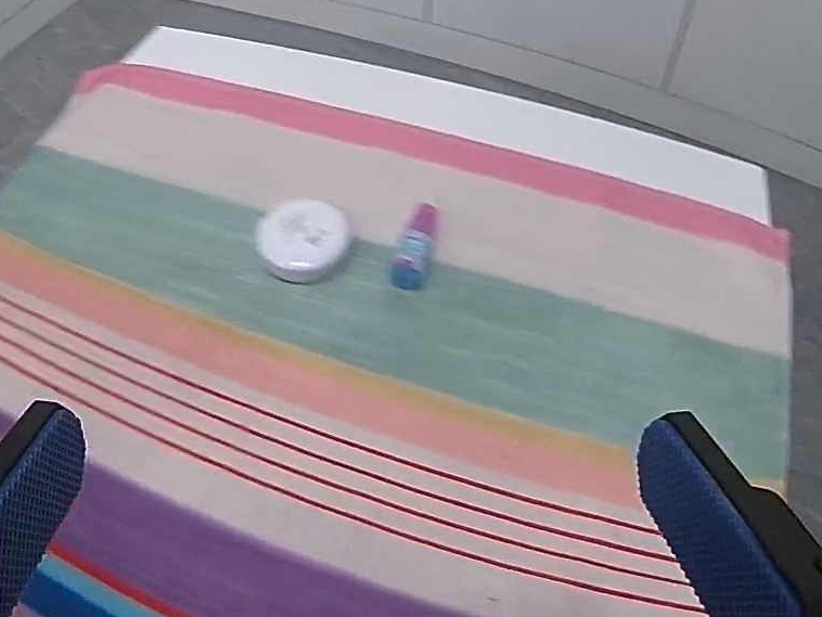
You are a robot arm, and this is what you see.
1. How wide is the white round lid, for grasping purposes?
5.7 cm.
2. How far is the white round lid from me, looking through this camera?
39.9 cm.
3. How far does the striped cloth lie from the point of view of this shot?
29.0 cm.
